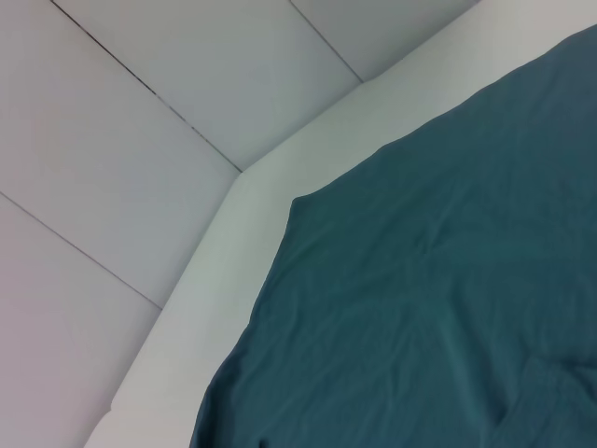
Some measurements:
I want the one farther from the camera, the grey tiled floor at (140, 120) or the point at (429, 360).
grey tiled floor at (140, 120)

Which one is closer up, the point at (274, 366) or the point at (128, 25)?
point at (274, 366)

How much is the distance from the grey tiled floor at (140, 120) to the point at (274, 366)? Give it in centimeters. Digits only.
73.3

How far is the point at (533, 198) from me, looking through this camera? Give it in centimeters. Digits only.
46.1

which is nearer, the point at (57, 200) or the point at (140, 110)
point at (57, 200)

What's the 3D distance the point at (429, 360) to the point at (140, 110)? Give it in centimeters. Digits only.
91.5

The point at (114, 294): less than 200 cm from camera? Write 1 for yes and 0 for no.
1

